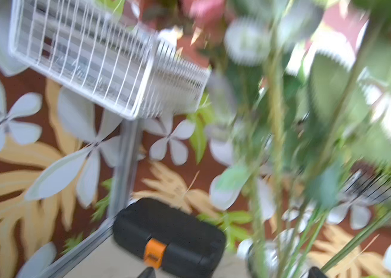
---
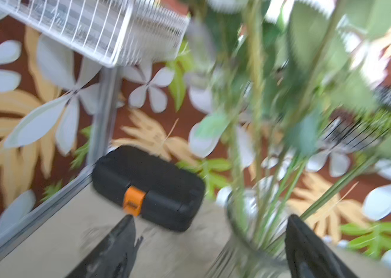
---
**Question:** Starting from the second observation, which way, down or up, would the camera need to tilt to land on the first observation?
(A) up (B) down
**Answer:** (A) up

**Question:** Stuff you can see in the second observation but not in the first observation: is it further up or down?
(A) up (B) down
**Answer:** (B) down

